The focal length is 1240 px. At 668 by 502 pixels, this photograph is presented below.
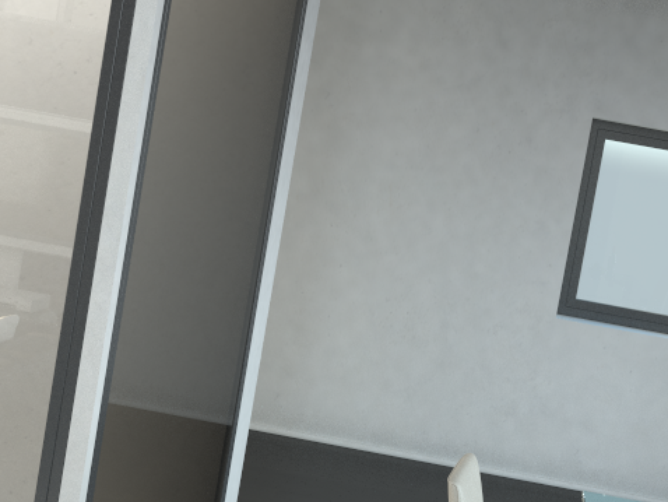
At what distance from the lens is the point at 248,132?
13.7ft

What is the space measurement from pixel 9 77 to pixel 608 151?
431cm

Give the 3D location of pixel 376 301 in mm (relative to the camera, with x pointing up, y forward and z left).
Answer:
(-274, 6752, -234)

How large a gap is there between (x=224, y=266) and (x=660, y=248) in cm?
331

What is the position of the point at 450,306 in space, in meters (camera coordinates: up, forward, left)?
(-0.30, 6.69, -0.63)

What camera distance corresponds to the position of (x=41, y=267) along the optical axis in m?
3.08

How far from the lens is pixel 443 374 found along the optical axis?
22.1ft

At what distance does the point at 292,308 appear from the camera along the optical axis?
22.4 ft

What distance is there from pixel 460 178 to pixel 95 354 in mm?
3828

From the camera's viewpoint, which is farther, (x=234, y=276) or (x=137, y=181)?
(x=234, y=276)

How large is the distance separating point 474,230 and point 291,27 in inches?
93.9

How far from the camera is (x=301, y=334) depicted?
6830 mm

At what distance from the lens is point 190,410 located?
13.5ft

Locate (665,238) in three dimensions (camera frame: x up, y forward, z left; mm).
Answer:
(69, 6695, -1829)

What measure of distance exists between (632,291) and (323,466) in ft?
6.39

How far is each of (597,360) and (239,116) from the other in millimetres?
3254

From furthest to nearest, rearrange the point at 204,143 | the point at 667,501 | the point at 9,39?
1. the point at 667,501
2. the point at 204,143
3. the point at 9,39

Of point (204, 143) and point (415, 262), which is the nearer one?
point (204, 143)

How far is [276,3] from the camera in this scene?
4.24 m

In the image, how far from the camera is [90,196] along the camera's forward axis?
3.04m

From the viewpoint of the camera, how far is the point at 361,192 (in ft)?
22.1

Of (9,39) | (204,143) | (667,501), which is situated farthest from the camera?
(667,501)

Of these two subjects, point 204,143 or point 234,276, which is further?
point 234,276
